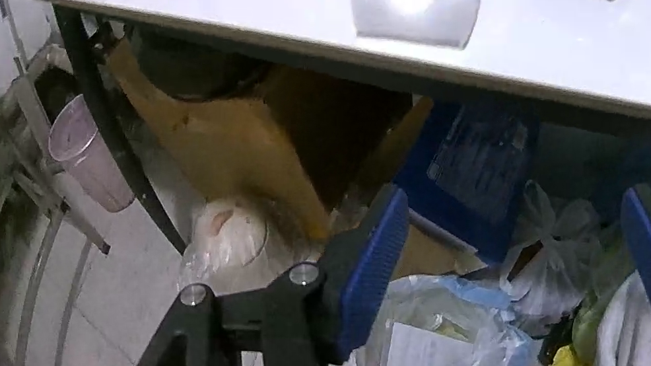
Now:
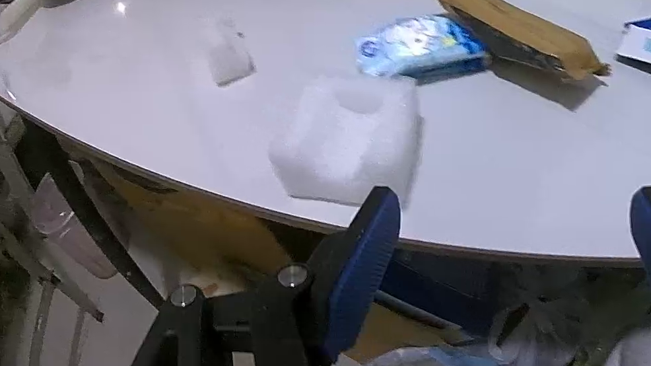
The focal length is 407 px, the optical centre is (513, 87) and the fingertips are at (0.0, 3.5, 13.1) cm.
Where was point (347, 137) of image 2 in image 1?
out of view
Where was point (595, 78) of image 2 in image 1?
out of view
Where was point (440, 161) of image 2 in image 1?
[494, 23]
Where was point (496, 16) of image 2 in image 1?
out of view
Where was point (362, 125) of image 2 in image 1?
out of view
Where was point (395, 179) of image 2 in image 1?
[459, 22]
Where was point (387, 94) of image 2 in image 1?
out of view
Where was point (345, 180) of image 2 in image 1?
[415, 16]
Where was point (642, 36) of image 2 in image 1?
out of view
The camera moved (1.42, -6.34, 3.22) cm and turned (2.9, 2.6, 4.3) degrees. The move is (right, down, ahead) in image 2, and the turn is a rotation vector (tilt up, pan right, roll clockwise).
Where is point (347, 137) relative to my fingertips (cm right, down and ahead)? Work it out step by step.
Match in image 1: out of view, so can't triangulate
Depth by eye ≈ 17.2 cm
Right of the camera ≈ -7.5 cm
Down from the camera ≈ 2.2 cm
Offset = (right, down, depth) - fingertips = (-7.5, 2.2, 17.2) - (0.0, 3.5, 13.1) = (-7.5, -1.3, 4.1) cm
Between the fingers? no
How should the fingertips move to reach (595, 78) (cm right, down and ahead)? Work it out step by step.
Match in image 1: out of view, so can't triangulate
Depth by eye ≈ 27.1 cm
Right of the camera = (x - centre x) · depth / focal length = (595 - 513) · 27.1 / 407 = 5.5 cm
Down from the camera = (y - centre y) · depth / focal length = (78 - 87) · 27.1 / 407 = -0.6 cm
Offset = (right, down, depth) - fingertips = (5.5, -0.6, 27.1) - (0.0, 3.5, 13.1) = (5.5, -4.1, 14.0) cm
Between the fingers? no
